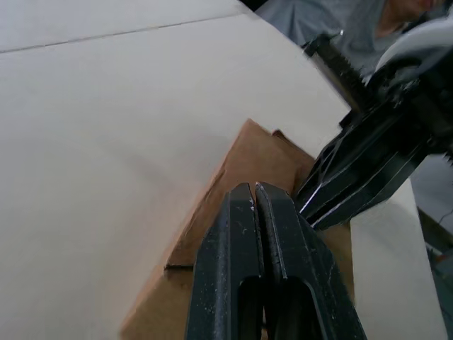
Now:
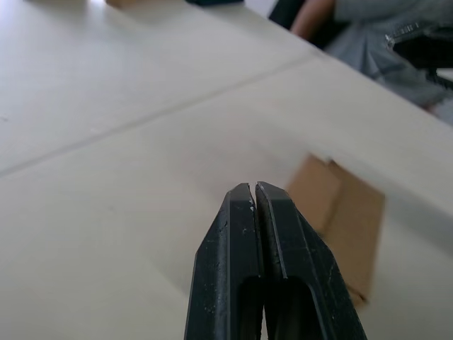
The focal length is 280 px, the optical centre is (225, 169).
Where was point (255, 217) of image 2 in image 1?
on the gripper
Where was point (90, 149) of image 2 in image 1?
out of view
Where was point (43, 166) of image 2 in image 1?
out of view
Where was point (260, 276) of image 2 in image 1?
on the gripper
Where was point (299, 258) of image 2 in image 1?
on the gripper
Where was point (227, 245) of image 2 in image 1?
on the gripper
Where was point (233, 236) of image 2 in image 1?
on the gripper
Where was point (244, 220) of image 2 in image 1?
on the gripper
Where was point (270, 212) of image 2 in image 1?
on the gripper
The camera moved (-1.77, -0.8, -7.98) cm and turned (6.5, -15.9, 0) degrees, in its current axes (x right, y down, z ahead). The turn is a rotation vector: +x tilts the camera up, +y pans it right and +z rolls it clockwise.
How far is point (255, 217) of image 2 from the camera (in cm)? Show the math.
Match in image 1: it moves with the camera, so can't triangulate
Estimated depth ~ 7.2 cm
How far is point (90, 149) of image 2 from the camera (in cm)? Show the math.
Match in image 1: out of view, so can't triangulate
Estimated depth ~ 23.7 cm
